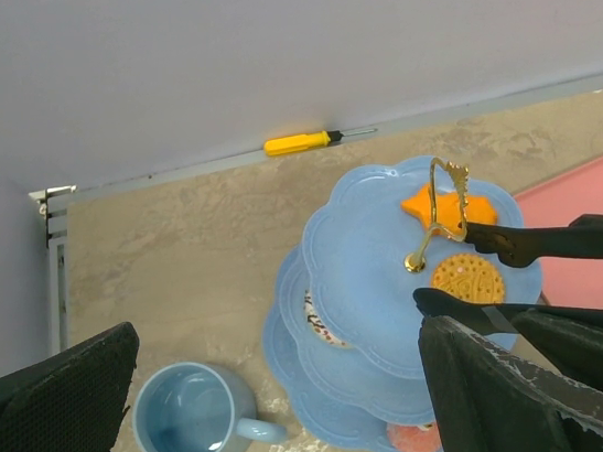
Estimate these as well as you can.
Question: To approach the gold handle, should a gripper at the image's centre head left or right in the picture?
A) left
B) right
Answer: B

Question: In image coordinates where x increases rightward, what sign, negative or positive, does the horizontal displacement from the light-blue mug to the gold handle have?
A) positive
B) negative
Answer: A

Question: On a centred gripper, which side is a bumper pad against the light-blue mug least needed, left or right?
A) right
B) left
Answer: A

Question: Sweeping your gaze up the frame from its lower edge, which would you notice first, the gold handle or the light-blue mug?
A) the gold handle
B) the light-blue mug
Answer: B

